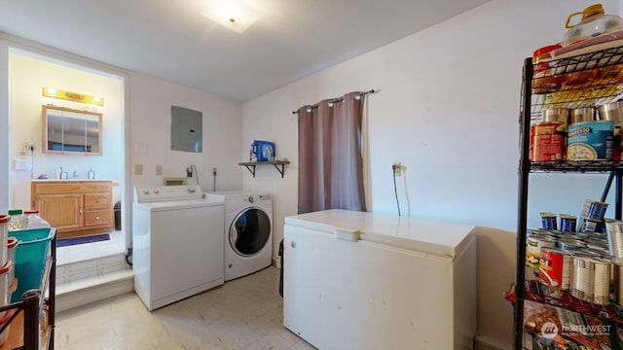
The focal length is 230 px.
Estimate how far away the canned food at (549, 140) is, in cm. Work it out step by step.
Edges: (547, 122), (547, 162)
Actual size ≈ 13.8 cm
Size in the image = 162 - 122 = 40 px
Distance = focal length * actual size / size in the image = 230 * 13.8 / 40 = 79.3 cm
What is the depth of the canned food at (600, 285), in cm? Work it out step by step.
Edges: (602, 261), (600, 304)
Actual size ≈ 13.3 cm
Size in the image = sqrt((602 - 600)^2 + (304 - 261)^2) = 43 px
Distance = focal length * actual size / size in the image = 230 * 13.3 / 43 = 71.1 cm
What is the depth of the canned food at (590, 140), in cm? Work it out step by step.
Edges: (567, 141), (613, 141)
Actual size ≈ 15.0 cm
Size in the image = 613 - 567 = 46 px
Distance = focal length * actual size / size in the image = 230 * 15.0 / 46 = 75.0 cm
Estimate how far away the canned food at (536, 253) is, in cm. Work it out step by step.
Edges: (536, 236), (536, 268)
Actual size ≈ 12.0 cm
Size in the image = 268 - 236 = 32 px
Distance = focal length * actual size / size in the image = 230 * 12.0 / 32 = 86.2 cm
